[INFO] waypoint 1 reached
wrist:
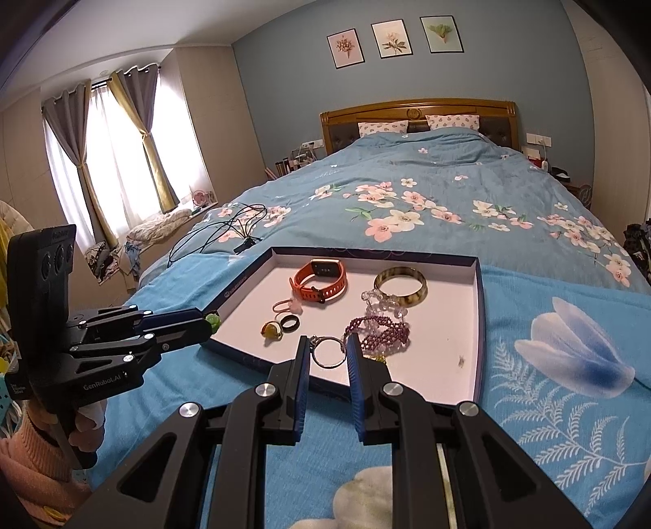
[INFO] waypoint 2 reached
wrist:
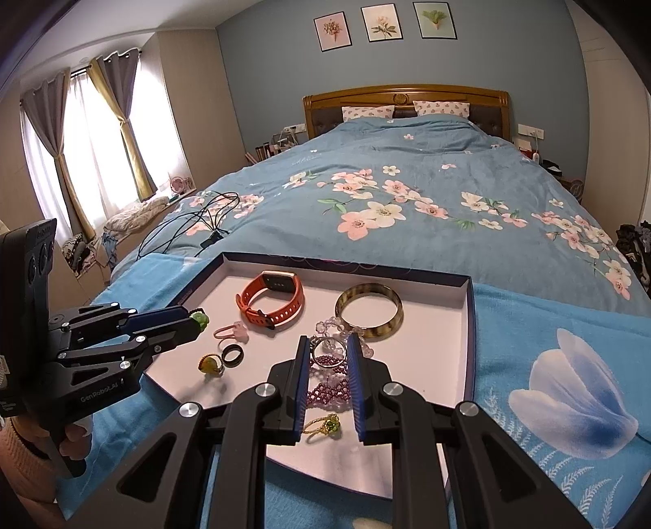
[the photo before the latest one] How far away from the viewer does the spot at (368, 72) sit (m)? I'd estimate 1.626 m.
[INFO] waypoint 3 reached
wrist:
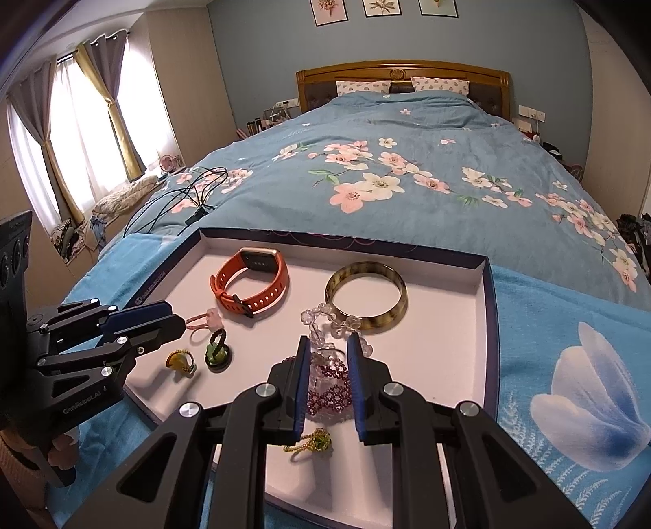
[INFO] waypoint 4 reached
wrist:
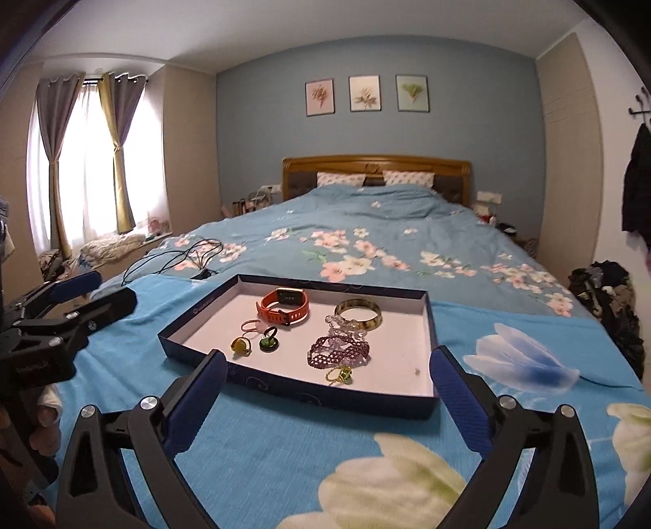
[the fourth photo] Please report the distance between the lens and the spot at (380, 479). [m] 0.131 m, roughly.
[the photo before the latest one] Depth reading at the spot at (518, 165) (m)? That's 0.584 m.
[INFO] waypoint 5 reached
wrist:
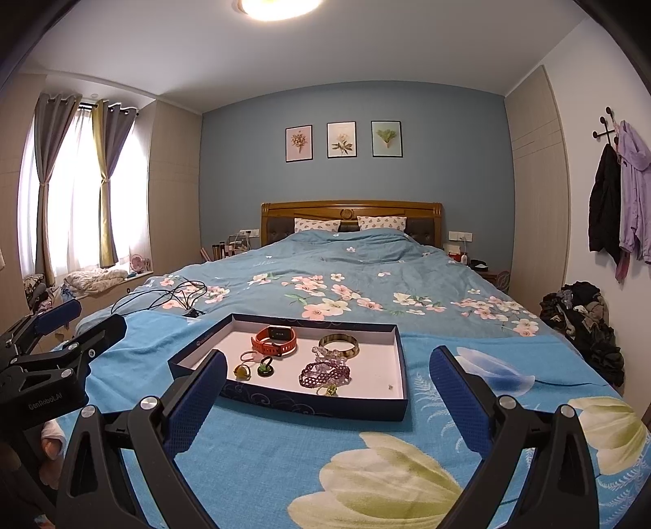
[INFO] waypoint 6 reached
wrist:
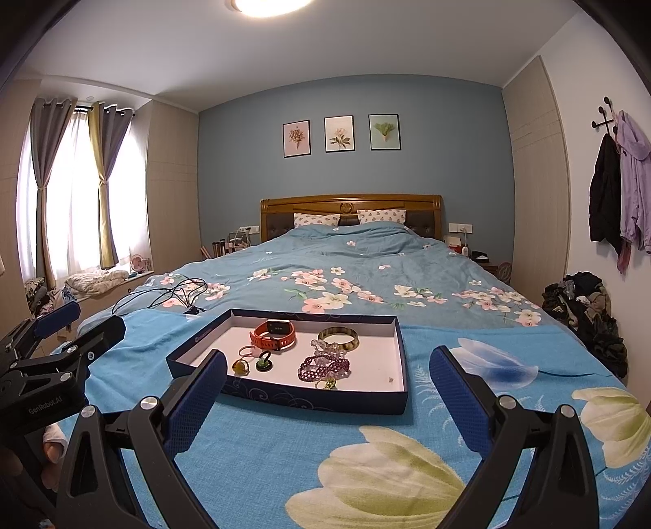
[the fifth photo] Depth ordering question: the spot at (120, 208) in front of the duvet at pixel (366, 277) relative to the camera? No
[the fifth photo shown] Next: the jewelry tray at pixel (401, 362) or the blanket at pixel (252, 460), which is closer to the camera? The blanket sits closer.
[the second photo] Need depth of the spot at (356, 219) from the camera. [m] It's 0.486 m away.
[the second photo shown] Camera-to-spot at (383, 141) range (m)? The spot at (383, 141) sits about 1.155 m away.
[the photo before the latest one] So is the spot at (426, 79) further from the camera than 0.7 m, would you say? Yes
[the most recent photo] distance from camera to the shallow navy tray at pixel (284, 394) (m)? Its depth is about 0.238 m.
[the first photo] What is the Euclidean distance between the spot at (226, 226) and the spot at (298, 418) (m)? approx 1.003 m
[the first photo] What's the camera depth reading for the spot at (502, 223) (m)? I'd estimate 0.531 m.
